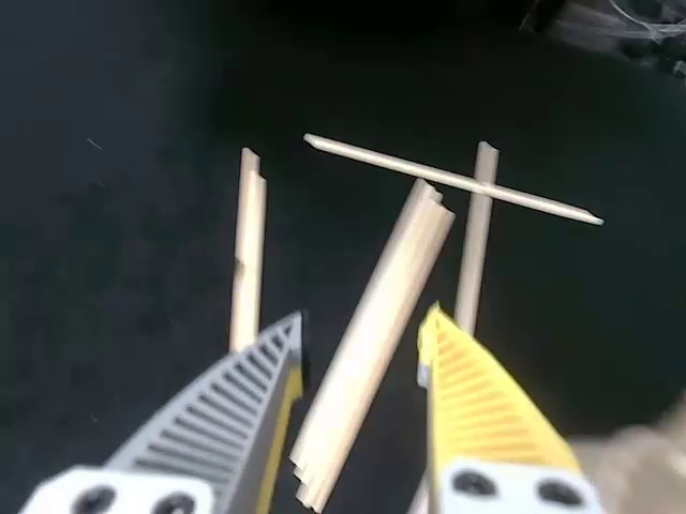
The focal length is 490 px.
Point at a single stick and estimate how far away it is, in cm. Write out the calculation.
Pixel: (249, 245)
Endpoints: (235, 249), (263, 250)
Size in pixels = sqrt((263 - 235)^2 + (250 - 249)^2) = 28 px
Actual size ≈ 1.7 cm
Distance = focal length * actual size / size in pixels = 490 * 1.7 / 28 = 29.8 cm
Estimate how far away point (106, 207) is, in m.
0.31
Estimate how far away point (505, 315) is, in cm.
30.5
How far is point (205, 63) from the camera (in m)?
0.36
